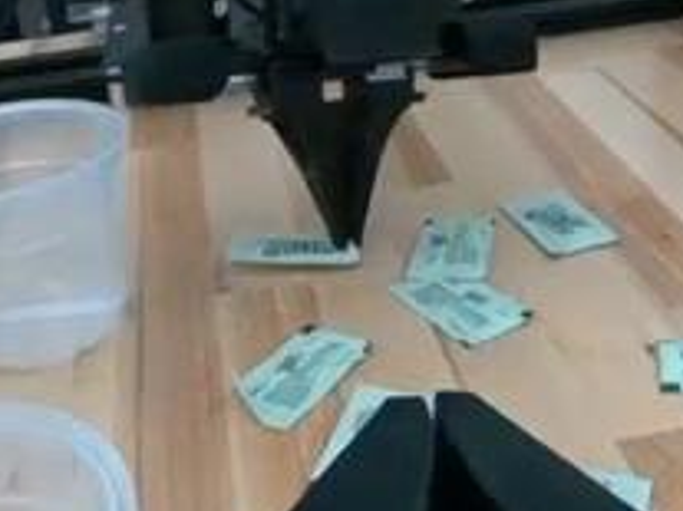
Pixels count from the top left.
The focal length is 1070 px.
* **range to the spot at pixel (255, 473):** 37.3 centimeters
* **range to the spot at pixel (357, 502):** 7.9 centimeters
* **range to the spot at pixel (456, 473):** 8.8 centimeters
* **range to the spot at pixel (285, 301):** 47.7 centimeters
* **range to the spot at pixel (318, 64):** 46.7 centimeters
* **range to the spot at pixel (532, 202):** 54.2 centimeters
* **true distance the spot at pixel (285, 301) to the spot at pixel (357, 502):** 40.0 centimeters
* **the spot at pixel (21, 304) range from camera:** 43.1 centimeters
